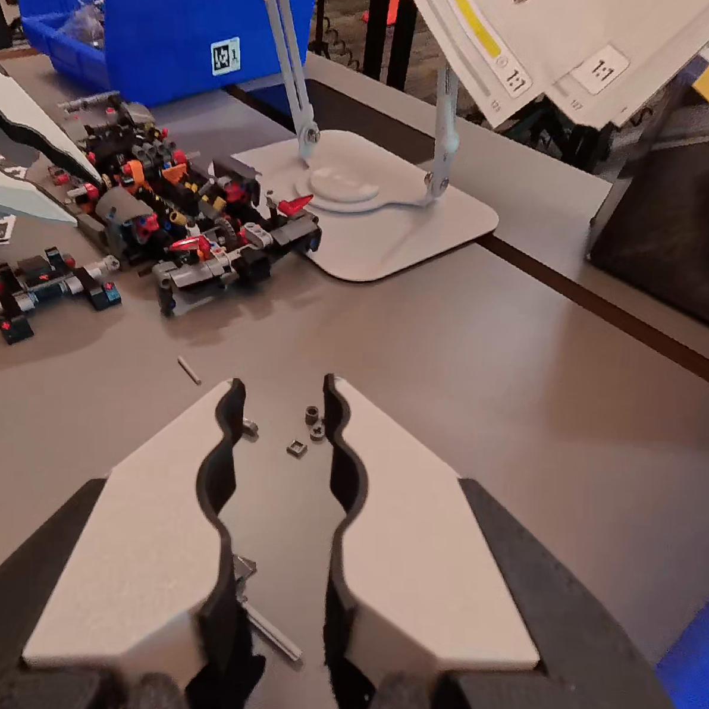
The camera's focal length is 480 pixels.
Straight-line distance, the surface at (564,664) to the surface at (123,553)? 6.5 centimeters
For this image, determine the depth of the surface at (100,412). 24.2 centimeters
Which of the two, the surface at (123,553) or the surface at (481,5), is further from the camera? The surface at (481,5)
At what distance from the camera does the surface at (339,198) appear? 41.9 centimeters
